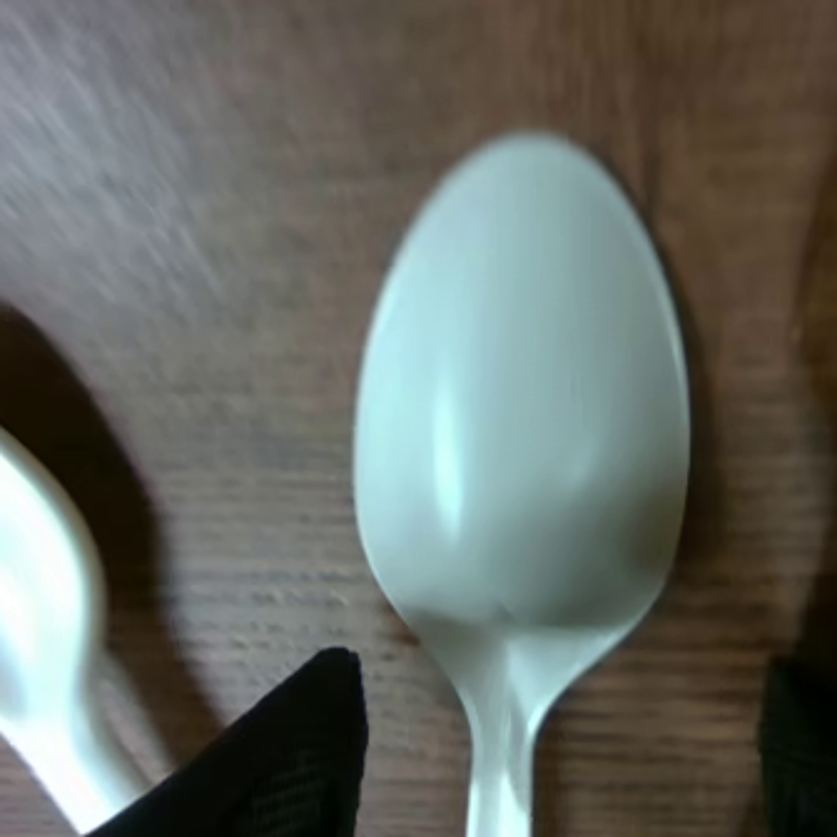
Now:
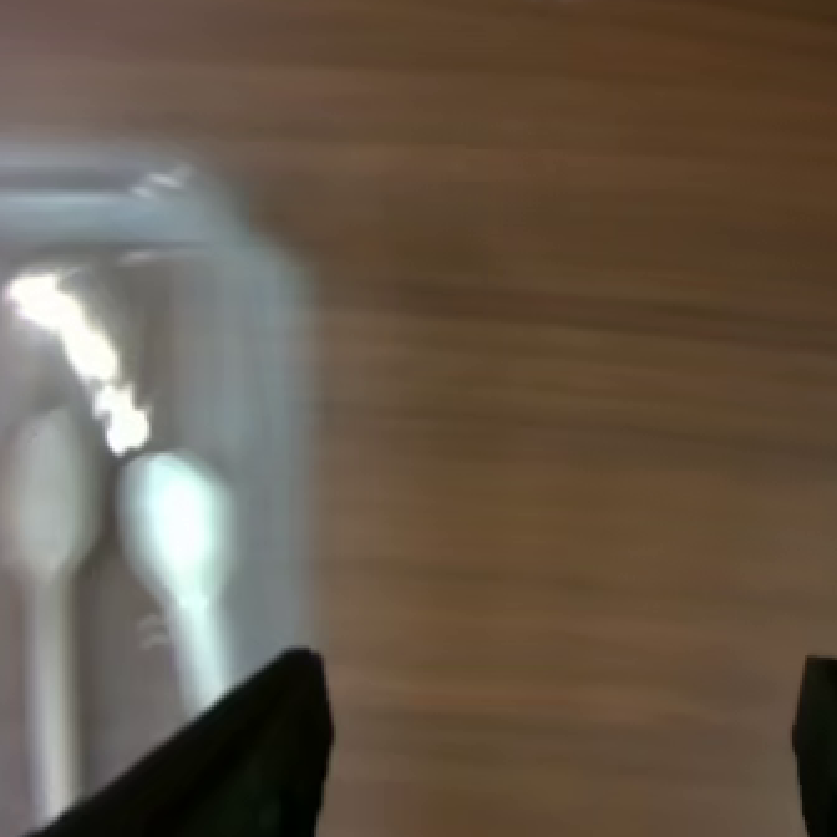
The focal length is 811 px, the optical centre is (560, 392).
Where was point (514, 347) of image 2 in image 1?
out of view
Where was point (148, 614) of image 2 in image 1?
out of view
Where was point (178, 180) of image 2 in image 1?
out of view
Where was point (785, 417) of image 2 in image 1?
out of view
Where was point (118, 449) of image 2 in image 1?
out of view
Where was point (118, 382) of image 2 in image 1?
out of view
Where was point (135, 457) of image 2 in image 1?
out of view
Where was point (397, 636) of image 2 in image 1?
out of view
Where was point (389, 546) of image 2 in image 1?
out of view
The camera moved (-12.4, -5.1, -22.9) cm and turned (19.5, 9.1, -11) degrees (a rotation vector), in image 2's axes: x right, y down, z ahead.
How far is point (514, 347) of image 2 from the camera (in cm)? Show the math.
In image 1: out of view, so can't triangulate
Estimated depth ≈ 31.1 cm
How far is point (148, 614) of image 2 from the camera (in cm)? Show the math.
In image 1: out of view, so can't triangulate
Estimated depth ≈ 30.8 cm
